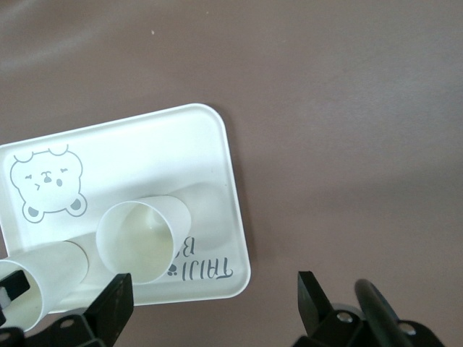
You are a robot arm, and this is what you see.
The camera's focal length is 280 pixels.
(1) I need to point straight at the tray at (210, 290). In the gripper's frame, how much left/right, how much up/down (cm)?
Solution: 1.5 to the left, then 9.5 down
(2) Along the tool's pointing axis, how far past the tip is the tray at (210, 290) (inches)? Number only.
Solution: 6.1
